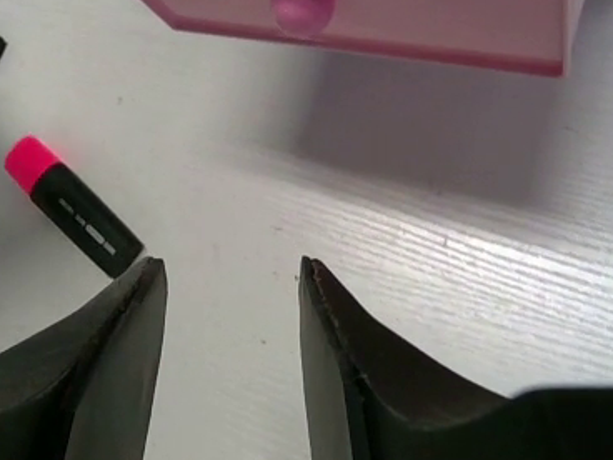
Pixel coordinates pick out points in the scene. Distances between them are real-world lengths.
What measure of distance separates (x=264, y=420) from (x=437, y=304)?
0.09 m

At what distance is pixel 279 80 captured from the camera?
1.078 ft

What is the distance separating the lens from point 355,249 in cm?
29.3

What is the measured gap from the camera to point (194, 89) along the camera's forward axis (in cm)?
34.6

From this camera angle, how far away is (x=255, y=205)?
0.32 metres

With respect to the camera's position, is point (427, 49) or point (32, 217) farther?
point (32, 217)

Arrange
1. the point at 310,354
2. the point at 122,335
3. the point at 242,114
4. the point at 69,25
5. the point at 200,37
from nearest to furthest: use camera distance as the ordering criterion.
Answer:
the point at 122,335, the point at 310,354, the point at 242,114, the point at 200,37, the point at 69,25

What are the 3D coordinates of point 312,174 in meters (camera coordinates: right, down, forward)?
(0.002, -0.027, 0.309)

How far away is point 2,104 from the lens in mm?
397

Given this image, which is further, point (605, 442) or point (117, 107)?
point (117, 107)

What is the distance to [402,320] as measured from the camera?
27.8cm

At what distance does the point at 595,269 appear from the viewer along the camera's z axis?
258 millimetres

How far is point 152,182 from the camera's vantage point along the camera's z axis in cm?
34.1

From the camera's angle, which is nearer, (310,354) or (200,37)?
(310,354)

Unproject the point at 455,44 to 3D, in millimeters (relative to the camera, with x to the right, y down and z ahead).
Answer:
(45, -56, 198)

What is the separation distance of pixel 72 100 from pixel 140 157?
68 mm

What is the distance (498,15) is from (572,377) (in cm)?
14.4

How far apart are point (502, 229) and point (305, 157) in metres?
0.10

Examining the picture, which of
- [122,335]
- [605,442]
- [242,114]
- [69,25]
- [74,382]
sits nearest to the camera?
[605,442]

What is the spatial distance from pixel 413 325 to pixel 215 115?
0.15 m

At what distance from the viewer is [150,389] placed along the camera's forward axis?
0.13 metres

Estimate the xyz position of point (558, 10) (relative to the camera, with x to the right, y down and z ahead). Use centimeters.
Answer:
(6.2, -5.4, 16.4)

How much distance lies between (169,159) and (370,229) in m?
0.12
